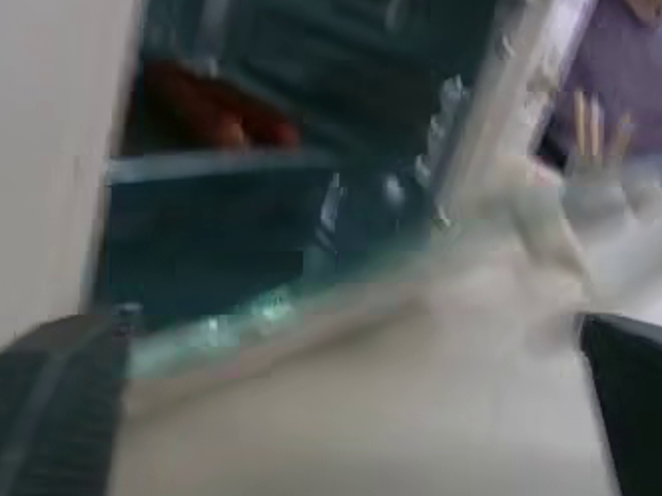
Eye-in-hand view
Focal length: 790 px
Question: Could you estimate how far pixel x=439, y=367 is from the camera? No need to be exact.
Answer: 39cm

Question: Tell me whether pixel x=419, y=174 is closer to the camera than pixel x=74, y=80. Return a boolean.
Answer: false

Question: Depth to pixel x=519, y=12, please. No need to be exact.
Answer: 38cm

